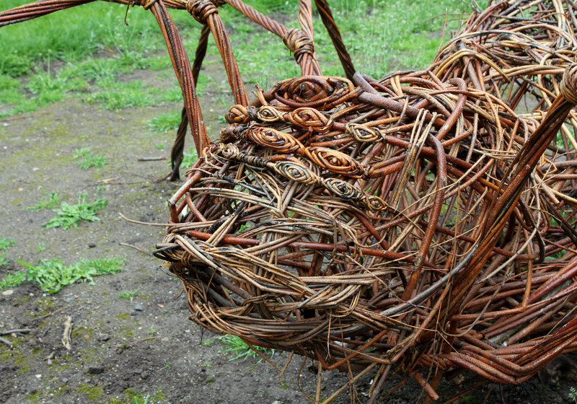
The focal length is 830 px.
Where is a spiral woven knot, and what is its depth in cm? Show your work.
Location: (312, 91)
Edges: (271, 92), (353, 87)
Size in the image = sqrt((353 - 271)**2 + (92 - 87)**2) = 82 px
Real size ~ 13.0 cm
Distance from the camera = focal length * real size / size in the image = 830 * 13.0 / 82 = 131.6 cm
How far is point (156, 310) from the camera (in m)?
1.83
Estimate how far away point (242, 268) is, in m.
1.19
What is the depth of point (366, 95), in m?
1.30
